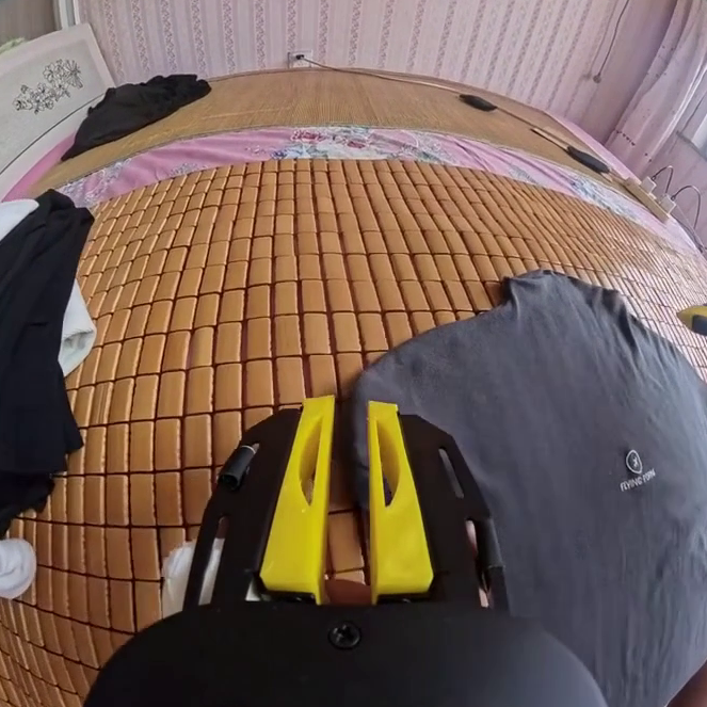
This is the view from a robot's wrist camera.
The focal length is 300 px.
**Question:** For the log: distance between pixel (542, 600) and pixel (275, 504) (cm)?
**Answer:** 23.9

**Question:** For this image, is the camera closer to pixel (589, 328) or not, when compared with pixel (580, 244)? Yes or no?
**Answer:** Yes.

**Question:** How far does the camera sit from pixel (542, 600) (cm)?
**Answer:** 15.2

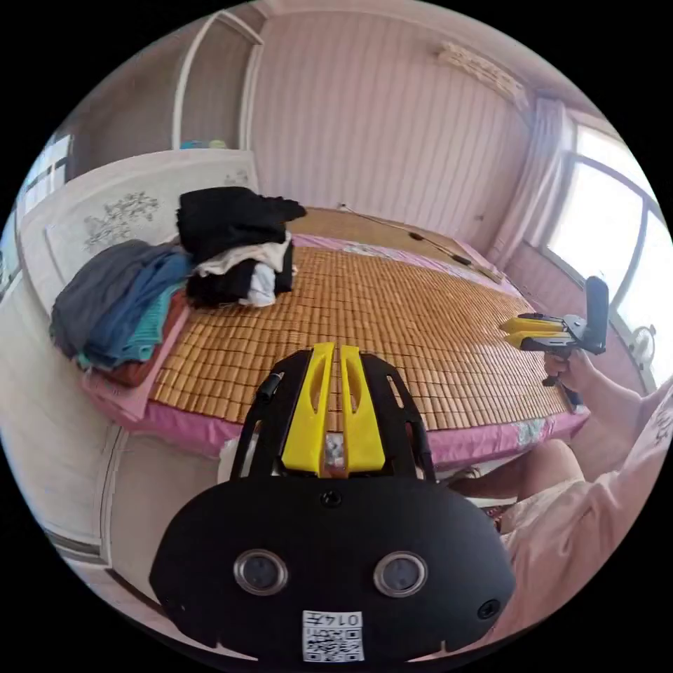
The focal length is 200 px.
**Question:** For the log: distance between pixel (225, 292) and pixel (172, 342) (cm)?
**Answer:** 20.8

**Question:** For this image, is the camera closer to pixel (216, 191) or not, when compared with pixel (459, 298)? Yes or no?
**Answer:** Yes.

**Question:** How far does the camera sit from pixel (453, 282) (cm)?
**Answer:** 95.8

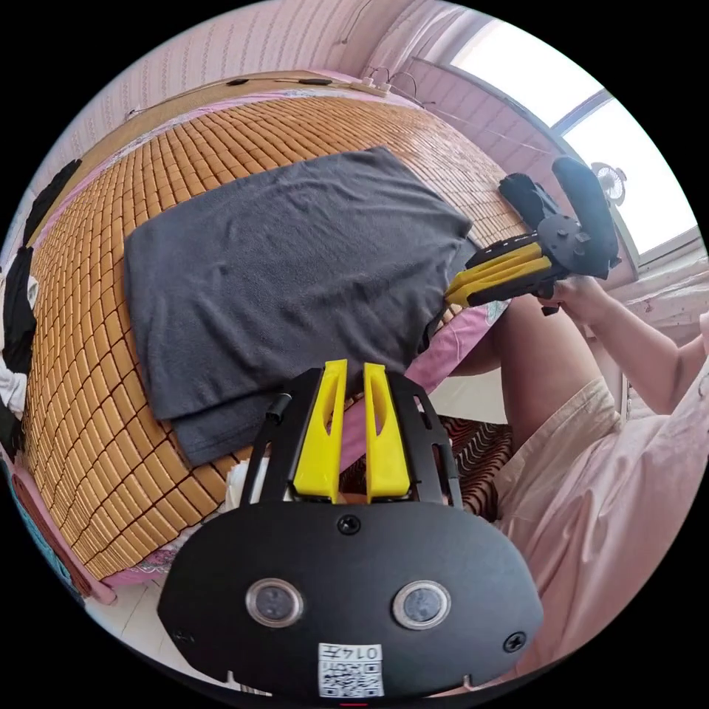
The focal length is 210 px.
**Question:** For the log: distance between pixel (320, 213) and pixel (210, 382) (cm)?
**Answer:** 24.0

**Question:** For this image, is the camera closer to pixel (320, 213) or not, when compared with pixel (375, 492)? Yes or no?
**Answer:** No.

**Question:** How far does the camera sit from pixel (204, 351) (cm)?
**Answer:** 17.0

